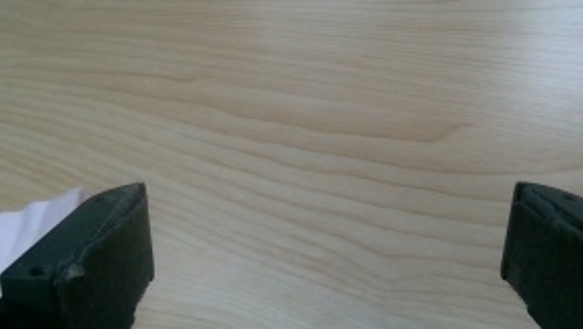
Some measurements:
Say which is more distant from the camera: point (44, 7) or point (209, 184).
point (44, 7)
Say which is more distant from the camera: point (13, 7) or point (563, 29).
point (13, 7)
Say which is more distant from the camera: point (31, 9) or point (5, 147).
point (31, 9)
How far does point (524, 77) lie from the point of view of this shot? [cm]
19.0 centimeters
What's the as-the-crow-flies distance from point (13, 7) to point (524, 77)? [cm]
34.9 centimeters
